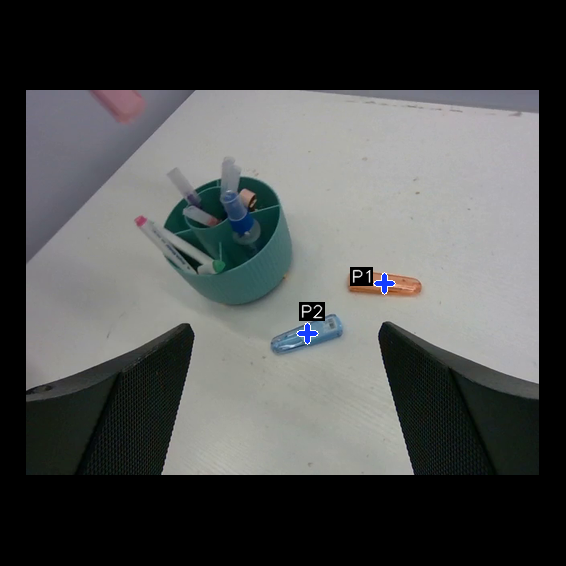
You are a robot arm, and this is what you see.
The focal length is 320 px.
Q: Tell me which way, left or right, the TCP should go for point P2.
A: right
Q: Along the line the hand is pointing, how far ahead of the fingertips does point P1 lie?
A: about 16.0 centimetres
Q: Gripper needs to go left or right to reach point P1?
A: right
